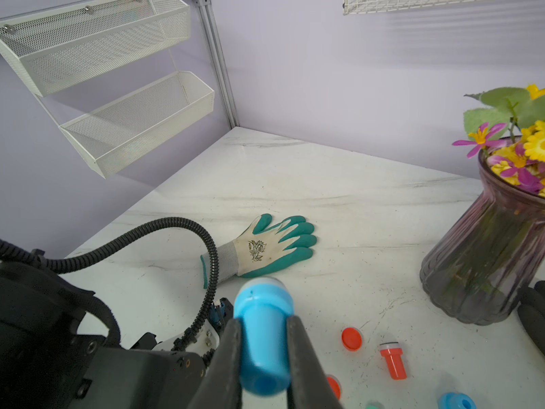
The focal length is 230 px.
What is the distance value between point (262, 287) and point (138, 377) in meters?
0.089

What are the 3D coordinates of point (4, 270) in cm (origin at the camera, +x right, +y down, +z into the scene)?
(-14.9, 3.4, 12.1)

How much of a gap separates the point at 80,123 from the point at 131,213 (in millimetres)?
224

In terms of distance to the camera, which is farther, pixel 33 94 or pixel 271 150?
pixel 271 150

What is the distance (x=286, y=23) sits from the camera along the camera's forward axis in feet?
1.819

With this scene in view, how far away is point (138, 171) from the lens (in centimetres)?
64.5

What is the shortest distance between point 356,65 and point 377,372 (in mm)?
544

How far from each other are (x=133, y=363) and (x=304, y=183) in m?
0.491

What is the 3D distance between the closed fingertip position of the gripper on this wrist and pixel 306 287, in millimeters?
311

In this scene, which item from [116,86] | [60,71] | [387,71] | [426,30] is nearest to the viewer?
[60,71]

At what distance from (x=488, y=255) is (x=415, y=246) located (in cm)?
15.5

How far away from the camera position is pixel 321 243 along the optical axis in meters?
0.446

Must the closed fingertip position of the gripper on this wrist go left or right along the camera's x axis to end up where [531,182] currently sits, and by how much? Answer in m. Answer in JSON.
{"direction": "right", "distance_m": 0.216}

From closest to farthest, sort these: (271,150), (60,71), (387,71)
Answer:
(60,71)
(387,71)
(271,150)

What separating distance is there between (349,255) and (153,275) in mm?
382

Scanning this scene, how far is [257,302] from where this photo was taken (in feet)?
0.288

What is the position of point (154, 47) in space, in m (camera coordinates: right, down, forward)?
(-0.254, -0.315, 0.474)

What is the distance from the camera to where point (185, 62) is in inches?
26.04

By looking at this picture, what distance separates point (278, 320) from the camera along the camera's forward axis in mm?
83

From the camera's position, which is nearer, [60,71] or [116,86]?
[60,71]

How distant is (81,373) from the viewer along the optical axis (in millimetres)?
123

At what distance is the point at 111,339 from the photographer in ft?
0.452

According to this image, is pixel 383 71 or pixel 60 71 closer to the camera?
pixel 60 71

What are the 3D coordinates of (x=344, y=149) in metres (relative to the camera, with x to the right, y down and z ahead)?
(0.206, -0.148, 0.664)

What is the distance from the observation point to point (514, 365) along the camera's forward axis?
0.953ft

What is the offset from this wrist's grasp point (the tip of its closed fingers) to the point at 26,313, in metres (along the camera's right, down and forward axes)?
(-0.127, 0.005, 0.020)

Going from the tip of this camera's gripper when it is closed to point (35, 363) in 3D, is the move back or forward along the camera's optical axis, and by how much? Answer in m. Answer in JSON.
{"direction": "forward", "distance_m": 0.027}
